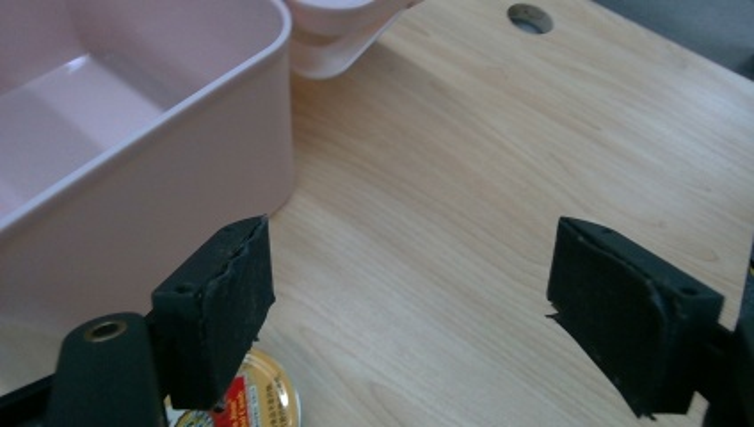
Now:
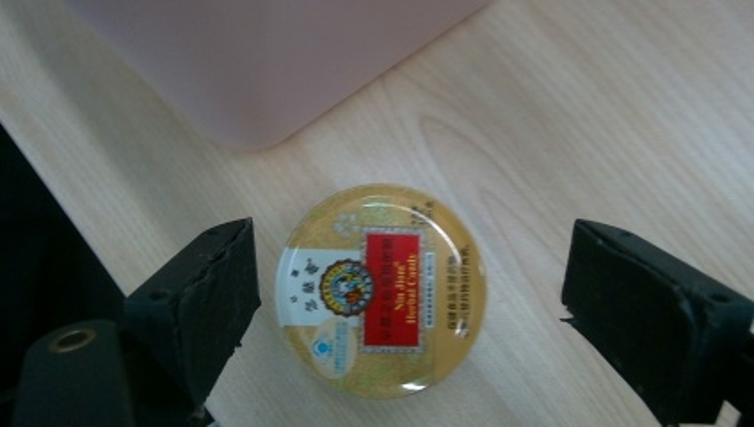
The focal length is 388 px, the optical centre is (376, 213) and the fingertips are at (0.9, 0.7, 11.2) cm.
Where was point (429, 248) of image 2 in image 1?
[251, 383]
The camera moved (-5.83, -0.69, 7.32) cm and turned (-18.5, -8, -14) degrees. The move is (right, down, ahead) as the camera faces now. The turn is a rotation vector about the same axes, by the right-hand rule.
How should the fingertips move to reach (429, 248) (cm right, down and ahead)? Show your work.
In image 1: (251, 383)
Lens distortion: small
With the camera's turn undone = (251, 383) rotated by (18.5, 8, 14) degrees = (296, 221)
Parallax in x = 296 - 429 = -133 px
Pixels from centre = 296 - 376 = -80 px
Depth = (focal length * move right - pixels from centre * move ahead) / parallax = (388 * (-5.83) - (-80) * 7.32) / (-133) = (-2262.04 - (-585.6)) / (-133) = -1676.44 / (-133) = 12.6 cm
Right of the camera = (x - centre x) * depth / focal length = (429 - 376) * 12.6 / 388 = 1.7 cm
Down from the camera = (y - centre y) * depth / focal length = (248 - 213) * 12.6 / 388 = 1.1 cm
From the fingertips = (right, down, depth) - fingertips = (1.7, 1.1, 12.6) - (0.9, 0.7, 11.2) = (0.8, 0.4, 1.4) cm
If I closed now, would that point be between the fingertips? maybe
